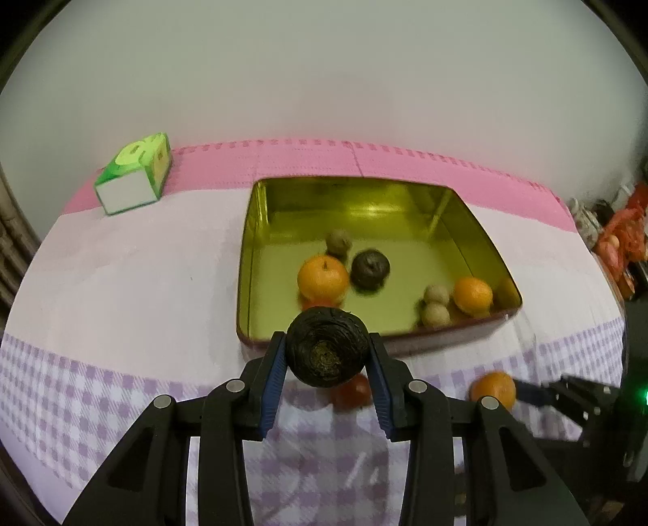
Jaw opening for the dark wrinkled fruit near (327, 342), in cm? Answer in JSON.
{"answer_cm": 3.7}
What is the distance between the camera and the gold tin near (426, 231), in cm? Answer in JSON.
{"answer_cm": 28.4}
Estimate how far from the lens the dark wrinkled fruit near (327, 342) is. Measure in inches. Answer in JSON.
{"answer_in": 4.1}
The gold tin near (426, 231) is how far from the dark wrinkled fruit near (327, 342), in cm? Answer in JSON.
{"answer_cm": 23.3}
